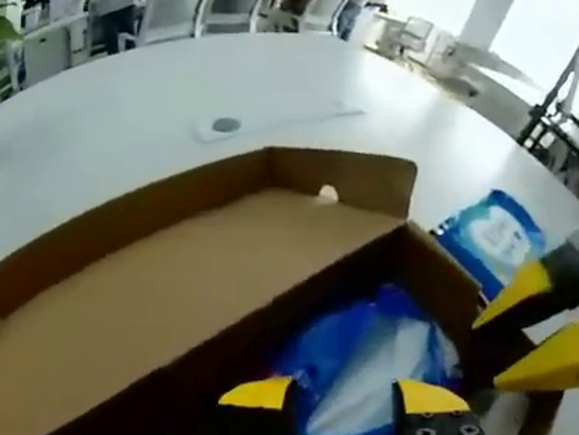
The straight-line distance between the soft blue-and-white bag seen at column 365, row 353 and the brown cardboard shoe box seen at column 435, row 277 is 63 mm.
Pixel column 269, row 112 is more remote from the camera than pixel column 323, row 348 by 293 mm.
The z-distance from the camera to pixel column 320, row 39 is 904 mm.
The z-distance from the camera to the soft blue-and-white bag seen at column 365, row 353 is 149 mm.
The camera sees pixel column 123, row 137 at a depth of 351 mm.
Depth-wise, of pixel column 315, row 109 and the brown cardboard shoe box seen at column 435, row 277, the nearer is the brown cardboard shoe box seen at column 435, row 277.
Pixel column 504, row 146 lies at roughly 557 mm from the camera.
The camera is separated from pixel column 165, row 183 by 228 mm.
